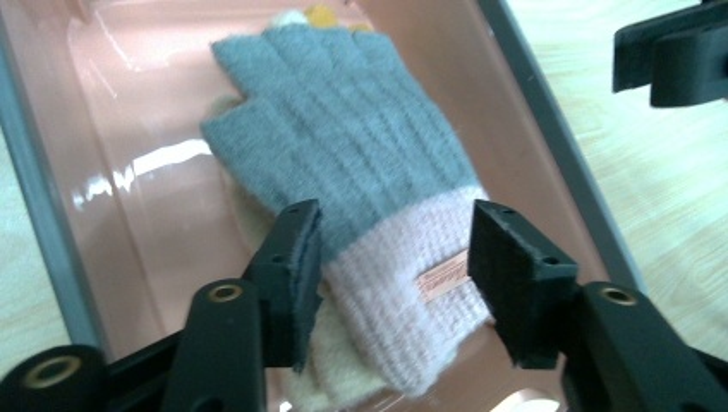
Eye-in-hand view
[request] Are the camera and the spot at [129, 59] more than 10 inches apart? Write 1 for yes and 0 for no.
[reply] 0
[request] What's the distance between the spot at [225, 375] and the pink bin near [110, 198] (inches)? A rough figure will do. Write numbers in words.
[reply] Six inches.
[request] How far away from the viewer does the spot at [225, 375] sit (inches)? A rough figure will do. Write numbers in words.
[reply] Two inches.
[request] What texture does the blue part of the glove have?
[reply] It has a ribbed, fuzzy knit texture.
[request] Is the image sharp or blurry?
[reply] Slightly blurry
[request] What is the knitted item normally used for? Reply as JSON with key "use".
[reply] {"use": "keeping hands warm"}
